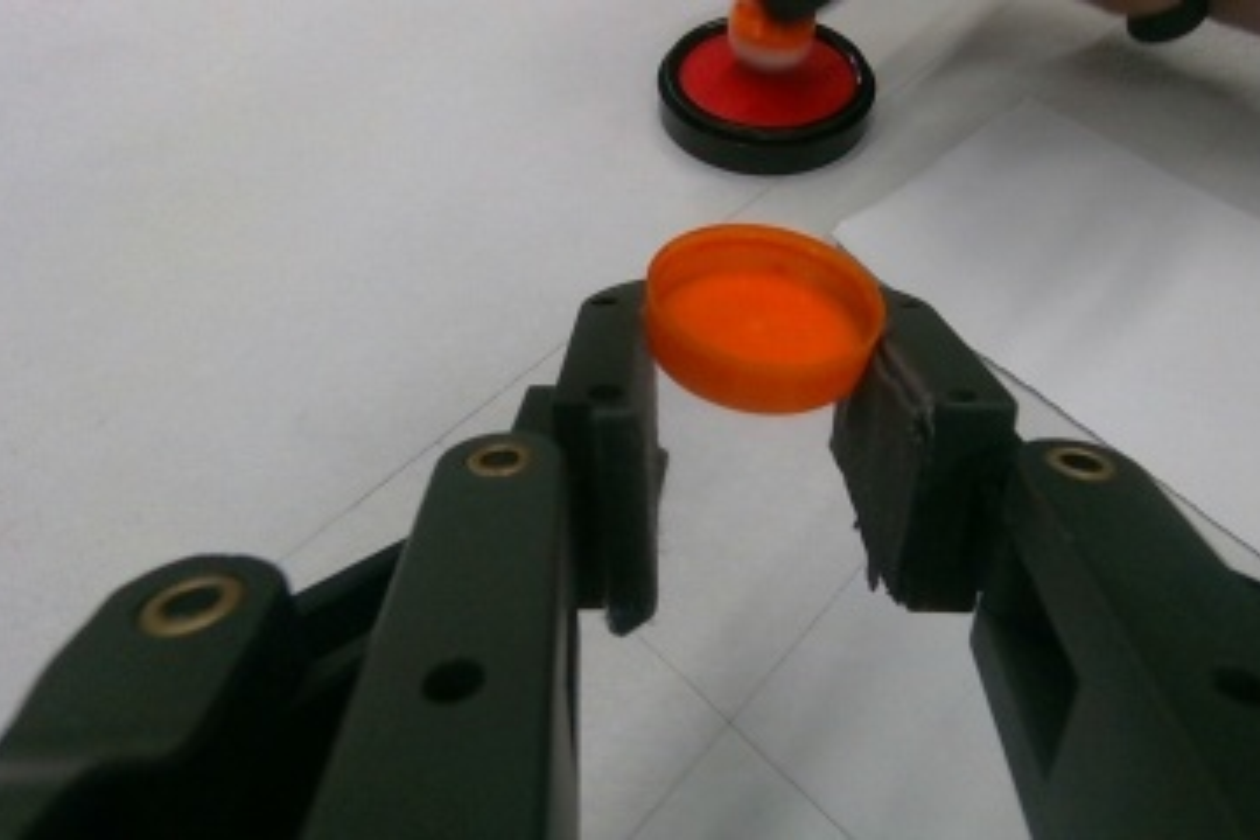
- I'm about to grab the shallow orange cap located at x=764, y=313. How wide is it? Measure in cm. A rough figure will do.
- 3 cm
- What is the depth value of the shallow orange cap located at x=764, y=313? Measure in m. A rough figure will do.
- 0.11 m
